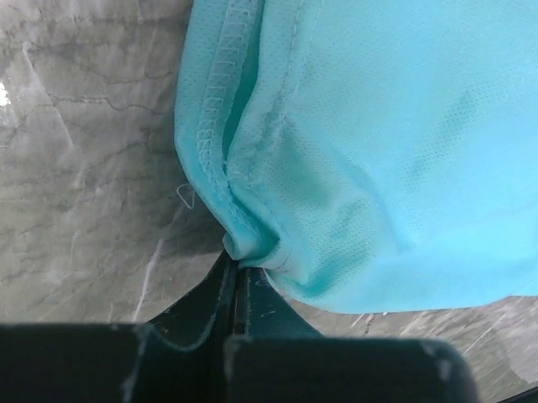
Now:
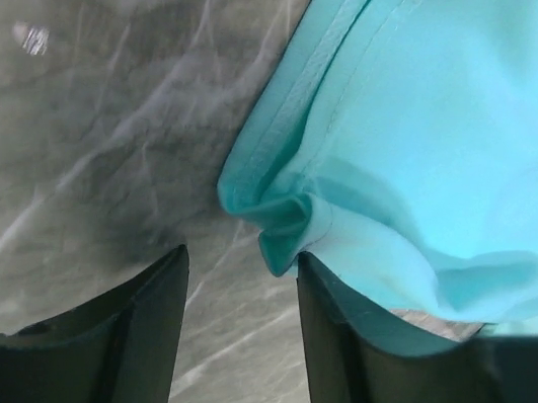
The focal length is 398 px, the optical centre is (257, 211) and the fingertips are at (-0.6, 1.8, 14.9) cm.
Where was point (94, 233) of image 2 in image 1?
out of view
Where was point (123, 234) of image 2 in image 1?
[35, 173]
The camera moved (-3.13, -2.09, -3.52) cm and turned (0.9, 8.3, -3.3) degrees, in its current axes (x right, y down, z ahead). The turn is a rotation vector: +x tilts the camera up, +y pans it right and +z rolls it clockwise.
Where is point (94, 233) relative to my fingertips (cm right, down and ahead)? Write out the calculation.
Match in image 1: out of view, so can't triangulate
Depth by eye ≈ 13.1 cm
Right of the camera = (x - centre x) * depth / focal length = (94 - 257) * 13.1 / 398 = -5.4 cm
Down from the camera = (y - centre y) * depth / focal length = (233 - 211) * 13.1 / 398 = 0.7 cm
From the fingertips = (right, down, depth) - fingertips = (-5.4, 0.7, 13.1) - (-0.6, 1.8, 14.9) = (-4.8, -1.1, -1.8) cm
Between the fingers? no
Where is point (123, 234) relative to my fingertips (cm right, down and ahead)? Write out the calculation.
Match in image 1: (35, 173)
Lens distortion: small
Corrected for the turn = (35, 173) rotated by (-0.9, -8.3, 3.3) degrees = (-45, 160)
Shift in x = -45 - 123 = -168 px
Pixels from centre = -45 - 257 = -302 px
Depth = (focal length * move right - pixels from centre * move ahead) / shift = (398 * (-3.13) - (-302) * (-3.52)) / (-168) = (-1245.74 - 1063.04) / (-168) = -2308.78 / (-168) = 13.7 cm
Right of the camera = (x - centre x) * depth / focal length = (123 - 257) * 13.7 / 398 = -4.6 cm
Down from the camera = (y - centre y) * depth / focal length = (234 - 211) * 13.7 / 398 = 0.8 cm
From the fingertips = (right, down, depth) - fingertips = (-4.6, 0.8, 13.7) - (-0.6, 1.8, 14.9) = (-4.0, -1.0, -1.2) cm
Between the fingers? maybe
